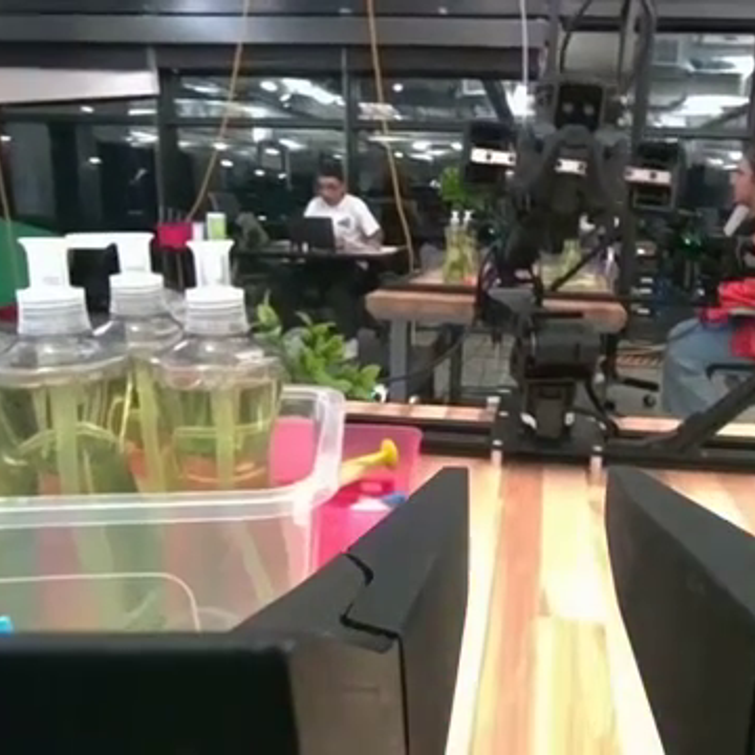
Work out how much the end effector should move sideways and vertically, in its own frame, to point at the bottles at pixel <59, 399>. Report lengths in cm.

left: 19.1cm, then down: 5.0cm

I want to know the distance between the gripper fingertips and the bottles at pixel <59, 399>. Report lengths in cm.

around 26.2cm

